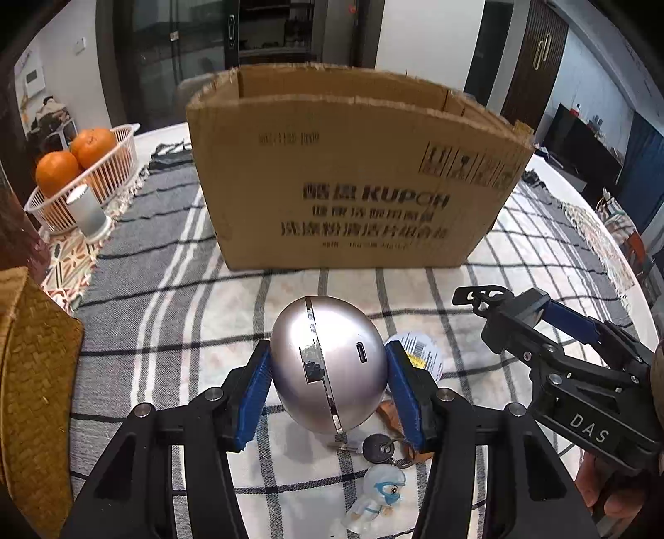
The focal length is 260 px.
Prompt: How far from the camera would you say pixel (349, 275) is? Report lengths in centimetres. Number only.
Response: 22.7

Prompt: Looking at this photo, what's the depth of pixel (220, 87)? Report lengths in centimetres. Number only.
Response: 13.8

Prompt: Which of pixel (209, 395) and pixel (314, 131) is at the front, depth-wise?
Response: pixel (209, 395)

Prompt: please estimate depth for pixel (529, 158)
Report lengths in centimetres. Number only.
Response: 12.6

